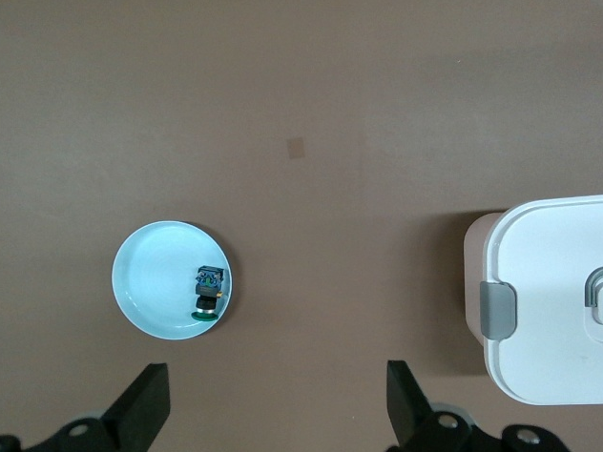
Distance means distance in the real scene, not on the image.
The vector from the spot at (301, 56) to the spot at (402, 308) has a length of 40.3 cm.
The scene depth at the spot at (164, 13) is 54.1 cm.
Between the spot at (549, 223) and the spot at (454, 74), the nearer to the camera turns out to be the spot at (549, 223).
